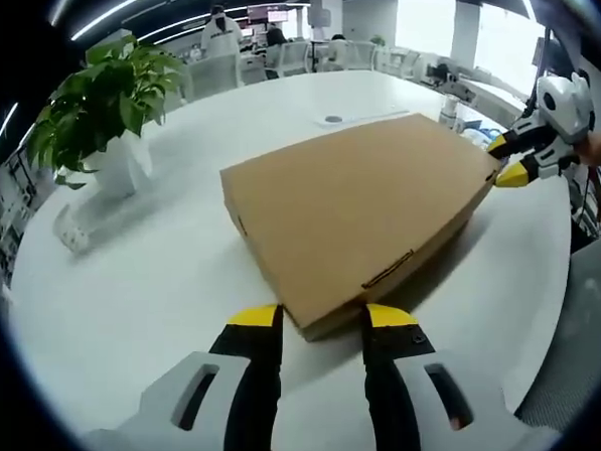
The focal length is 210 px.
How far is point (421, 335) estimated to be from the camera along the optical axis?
7.2cm

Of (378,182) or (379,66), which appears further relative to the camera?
(379,66)

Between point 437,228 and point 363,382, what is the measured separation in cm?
13.9

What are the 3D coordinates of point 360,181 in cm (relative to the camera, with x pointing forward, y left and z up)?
(15.5, -4.5, 3.3)

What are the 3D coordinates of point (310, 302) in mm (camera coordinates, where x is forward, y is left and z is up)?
(104, -5, -39)

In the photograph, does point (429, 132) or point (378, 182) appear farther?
point (429, 132)

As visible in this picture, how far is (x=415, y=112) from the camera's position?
1.599 feet

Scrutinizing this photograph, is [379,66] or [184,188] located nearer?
[184,188]

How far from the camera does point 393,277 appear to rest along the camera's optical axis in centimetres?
11.9

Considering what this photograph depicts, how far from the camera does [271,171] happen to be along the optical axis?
17.0cm

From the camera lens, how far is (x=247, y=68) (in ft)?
7.035

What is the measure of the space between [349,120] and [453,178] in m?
0.350

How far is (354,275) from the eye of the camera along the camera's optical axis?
0.110m

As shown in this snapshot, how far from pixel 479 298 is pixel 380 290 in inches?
6.40

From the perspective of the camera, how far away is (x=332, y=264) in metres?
0.115

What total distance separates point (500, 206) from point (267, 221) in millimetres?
375

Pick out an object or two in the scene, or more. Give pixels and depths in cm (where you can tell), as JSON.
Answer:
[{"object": "closed shoe box", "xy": [354, 217], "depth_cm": 13.4}, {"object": "white tabletop", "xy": [139, 283]}]

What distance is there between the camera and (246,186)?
163mm
